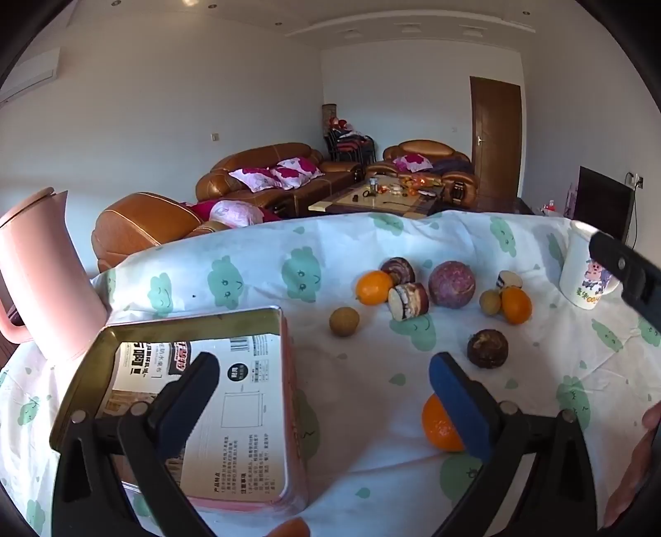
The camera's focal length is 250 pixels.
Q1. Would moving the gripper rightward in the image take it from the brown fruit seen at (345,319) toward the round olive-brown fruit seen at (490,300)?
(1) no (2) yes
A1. (2) yes

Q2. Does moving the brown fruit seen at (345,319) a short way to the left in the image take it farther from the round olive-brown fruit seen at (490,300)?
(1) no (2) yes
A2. (2) yes

